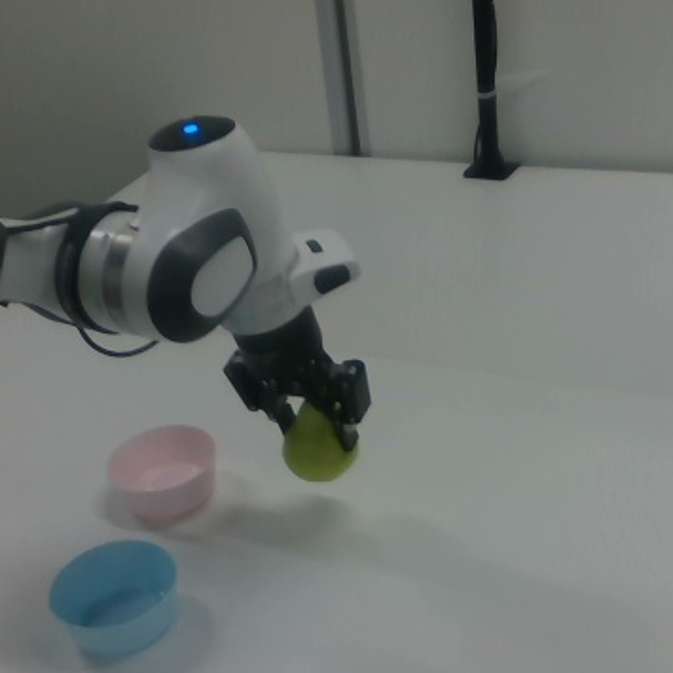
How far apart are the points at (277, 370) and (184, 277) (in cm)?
18.7
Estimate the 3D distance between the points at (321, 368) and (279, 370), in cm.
4.0
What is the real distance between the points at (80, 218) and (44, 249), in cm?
3.7
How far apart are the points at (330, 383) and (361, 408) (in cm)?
3.8
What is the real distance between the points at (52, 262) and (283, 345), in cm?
21.1
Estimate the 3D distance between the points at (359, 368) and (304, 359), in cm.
5.2
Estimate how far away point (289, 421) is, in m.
1.119
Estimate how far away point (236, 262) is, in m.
0.877
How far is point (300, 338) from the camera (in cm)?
99.7
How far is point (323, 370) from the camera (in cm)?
102.6
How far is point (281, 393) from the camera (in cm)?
107.3
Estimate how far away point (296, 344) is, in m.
0.996
